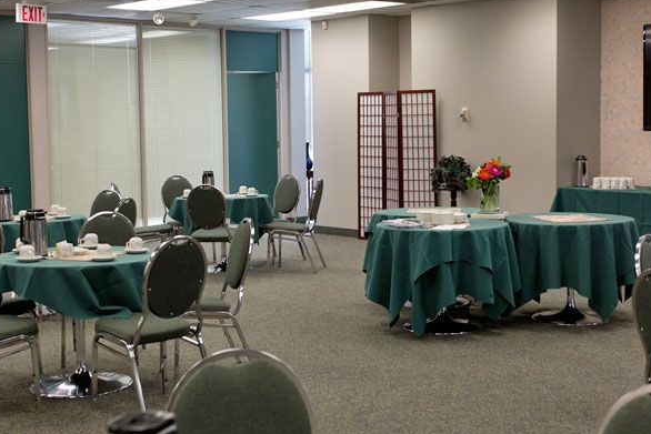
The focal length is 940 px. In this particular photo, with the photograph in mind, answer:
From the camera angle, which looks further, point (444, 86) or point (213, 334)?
point (444, 86)

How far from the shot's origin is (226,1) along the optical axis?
1070cm

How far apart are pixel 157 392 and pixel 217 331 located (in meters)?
1.54

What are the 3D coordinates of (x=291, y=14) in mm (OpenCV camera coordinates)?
(-433, -2598, 12133)

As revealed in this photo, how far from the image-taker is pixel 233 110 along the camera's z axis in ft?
45.7

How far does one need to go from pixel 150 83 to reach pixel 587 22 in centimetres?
592

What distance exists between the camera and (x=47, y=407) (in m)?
5.23

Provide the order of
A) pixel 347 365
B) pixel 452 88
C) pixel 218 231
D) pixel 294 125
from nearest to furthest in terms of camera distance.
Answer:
pixel 347 365
pixel 218 231
pixel 452 88
pixel 294 125

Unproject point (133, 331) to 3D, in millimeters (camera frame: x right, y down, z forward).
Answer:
(-990, 592, 4950)

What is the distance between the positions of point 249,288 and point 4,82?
4692 millimetres

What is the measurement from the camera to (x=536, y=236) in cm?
684

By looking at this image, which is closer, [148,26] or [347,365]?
[347,365]

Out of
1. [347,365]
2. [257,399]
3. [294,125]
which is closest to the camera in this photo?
[257,399]

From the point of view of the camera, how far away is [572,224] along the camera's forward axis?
672 cm

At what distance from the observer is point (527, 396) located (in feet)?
17.1

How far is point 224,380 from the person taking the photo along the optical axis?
96.2 inches

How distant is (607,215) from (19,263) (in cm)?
430

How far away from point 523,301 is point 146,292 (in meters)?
3.19

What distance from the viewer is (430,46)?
11179 mm

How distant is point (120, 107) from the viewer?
12715 millimetres

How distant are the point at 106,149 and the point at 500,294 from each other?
7.34m

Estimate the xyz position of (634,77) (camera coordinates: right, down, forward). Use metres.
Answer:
(3.39, -1.53, 10.18)

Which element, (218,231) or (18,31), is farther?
(18,31)
